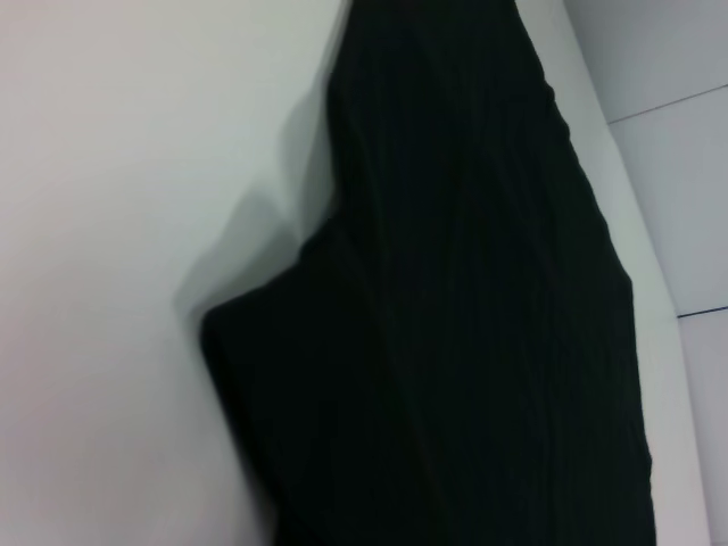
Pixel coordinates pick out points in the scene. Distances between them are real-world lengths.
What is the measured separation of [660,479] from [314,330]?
0.593 meters

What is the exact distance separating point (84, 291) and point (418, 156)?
0.676 ft

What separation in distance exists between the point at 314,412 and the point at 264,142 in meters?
0.085

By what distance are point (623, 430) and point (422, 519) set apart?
14.96 inches

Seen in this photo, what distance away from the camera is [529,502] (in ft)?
1.138

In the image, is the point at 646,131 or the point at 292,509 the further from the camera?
the point at 646,131

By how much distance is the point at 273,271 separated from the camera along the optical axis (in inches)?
8.11

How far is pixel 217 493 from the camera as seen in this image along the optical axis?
167 millimetres

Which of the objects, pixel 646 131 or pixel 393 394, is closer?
pixel 393 394

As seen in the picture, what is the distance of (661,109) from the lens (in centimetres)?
93.1

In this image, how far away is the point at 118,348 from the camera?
15.1cm

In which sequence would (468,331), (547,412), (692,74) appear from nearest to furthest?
(468,331)
(547,412)
(692,74)

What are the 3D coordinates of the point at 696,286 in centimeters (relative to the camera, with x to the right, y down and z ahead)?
(52.4, 1.4, 107.7)

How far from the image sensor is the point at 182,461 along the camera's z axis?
16.0cm

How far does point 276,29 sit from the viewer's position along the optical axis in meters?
0.241

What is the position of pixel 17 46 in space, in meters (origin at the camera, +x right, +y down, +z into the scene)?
(-0.071, -0.048, 0.146)

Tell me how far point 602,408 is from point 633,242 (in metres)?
0.424

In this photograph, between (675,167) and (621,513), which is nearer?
(621,513)

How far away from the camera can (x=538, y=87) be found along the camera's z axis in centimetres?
57.2

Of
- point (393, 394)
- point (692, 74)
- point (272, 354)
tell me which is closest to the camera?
point (272, 354)

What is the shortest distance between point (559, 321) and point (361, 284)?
0.272 metres

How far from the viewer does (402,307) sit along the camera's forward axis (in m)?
0.273

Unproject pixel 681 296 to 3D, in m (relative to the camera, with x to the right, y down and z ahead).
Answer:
(0.510, 0.030, 1.095)
